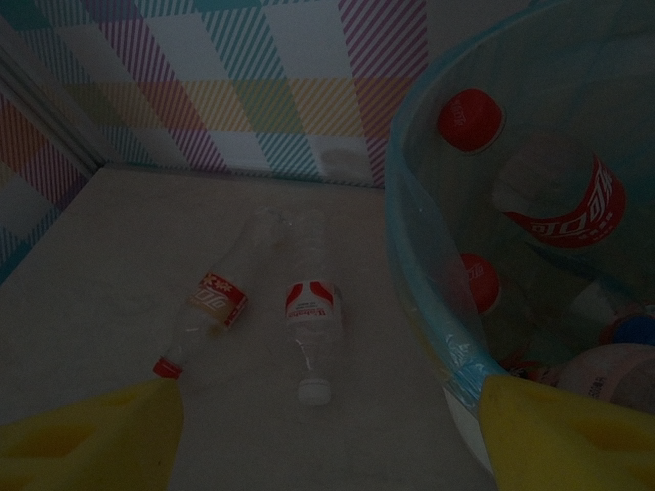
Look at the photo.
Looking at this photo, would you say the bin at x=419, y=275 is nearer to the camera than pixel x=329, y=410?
Yes.
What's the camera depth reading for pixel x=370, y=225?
21.4in.
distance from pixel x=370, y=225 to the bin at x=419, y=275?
15.7in.
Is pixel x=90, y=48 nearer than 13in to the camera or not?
No.
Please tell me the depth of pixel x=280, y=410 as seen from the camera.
16.9in.
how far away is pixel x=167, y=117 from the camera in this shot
25.2in.
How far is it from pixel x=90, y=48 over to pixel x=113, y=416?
26.1in.
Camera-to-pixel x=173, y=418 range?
3.5in.
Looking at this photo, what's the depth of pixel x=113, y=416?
2.8in.
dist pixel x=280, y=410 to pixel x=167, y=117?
19.0in.
